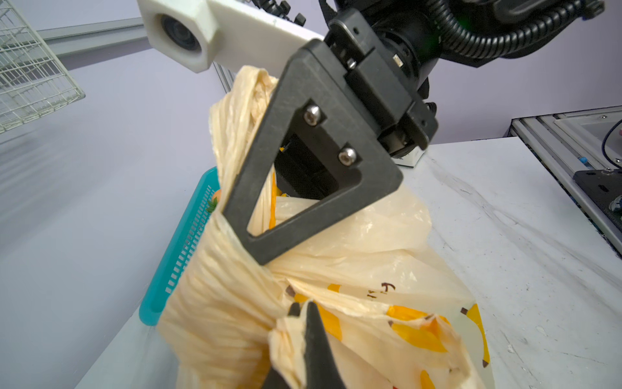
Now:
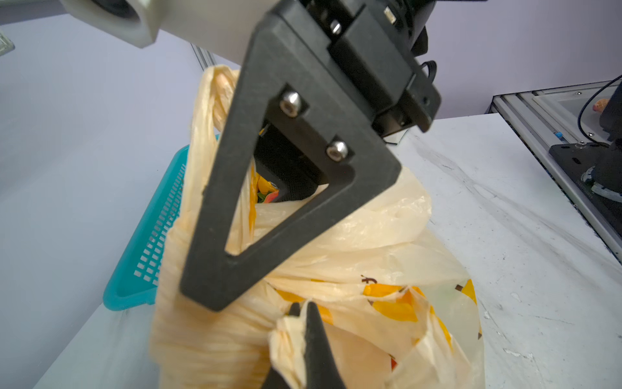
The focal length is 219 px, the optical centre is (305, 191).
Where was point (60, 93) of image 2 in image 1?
[109, 125]
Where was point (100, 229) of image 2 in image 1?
[134, 246]
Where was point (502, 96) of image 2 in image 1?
[522, 119]
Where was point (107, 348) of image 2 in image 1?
[136, 360]
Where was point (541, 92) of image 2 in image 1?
[563, 115]
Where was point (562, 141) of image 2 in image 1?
[587, 167]
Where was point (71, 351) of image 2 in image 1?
[104, 361]
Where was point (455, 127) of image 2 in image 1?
[473, 150]
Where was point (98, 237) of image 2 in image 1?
[132, 253]
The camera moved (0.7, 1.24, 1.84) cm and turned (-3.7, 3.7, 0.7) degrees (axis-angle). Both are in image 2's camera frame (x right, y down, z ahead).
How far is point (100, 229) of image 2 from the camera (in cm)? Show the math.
In image 1: (134, 246)
Lens distortion: small
Corrected for the turn = (134, 246) rotated by (3.7, -3.7, -0.7) degrees = (113, 236)
Disparity in x = 113 - 100 = 13 px
Pixels from centre = 113 - 305 = -192 px
Depth = (focal length * move right - pixels from centre * move ahead) / disparity = (219 * 0.7 - (-192) * 1.84) / 13 = (153.3 - (-353.28)) / 13 = 506.58 / 13 = 39.0 cm
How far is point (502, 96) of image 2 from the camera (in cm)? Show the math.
In image 1: (522, 119)
Lens distortion: small, but non-square pixels can throw off triangulation
Estimated depth: about 52.8 cm
